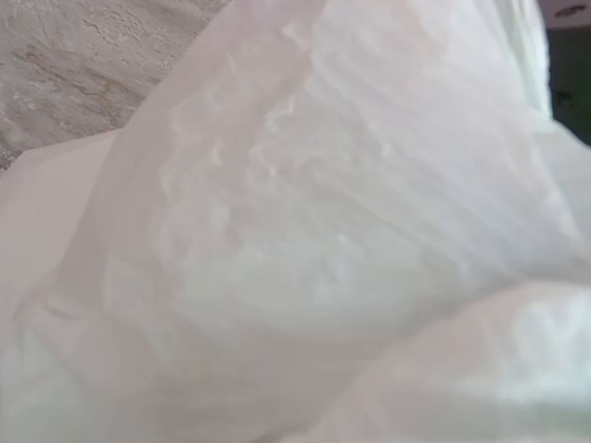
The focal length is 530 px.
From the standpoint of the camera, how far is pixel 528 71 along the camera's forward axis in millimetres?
75

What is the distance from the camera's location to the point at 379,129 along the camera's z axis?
0.071 metres

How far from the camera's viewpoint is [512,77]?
7.1 centimetres

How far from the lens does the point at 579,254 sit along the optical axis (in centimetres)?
6.4

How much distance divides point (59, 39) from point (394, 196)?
34.5 cm

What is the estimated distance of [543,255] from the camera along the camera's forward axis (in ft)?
0.215

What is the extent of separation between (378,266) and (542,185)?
0.022m

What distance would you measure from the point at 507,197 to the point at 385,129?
17mm

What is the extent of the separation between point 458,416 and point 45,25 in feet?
1.227

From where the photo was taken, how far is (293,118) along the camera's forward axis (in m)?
0.075

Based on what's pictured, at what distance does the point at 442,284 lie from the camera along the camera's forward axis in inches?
2.75

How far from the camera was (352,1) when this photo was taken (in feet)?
0.237

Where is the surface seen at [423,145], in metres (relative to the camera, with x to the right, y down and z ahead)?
(0.017, -0.009, 0.069)

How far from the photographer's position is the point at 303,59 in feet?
0.245

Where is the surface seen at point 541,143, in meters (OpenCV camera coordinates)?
(0.031, -0.010, 0.068)

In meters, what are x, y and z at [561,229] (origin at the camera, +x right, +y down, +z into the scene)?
(0.032, 0.001, 0.065)

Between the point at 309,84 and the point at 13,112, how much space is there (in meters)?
0.295
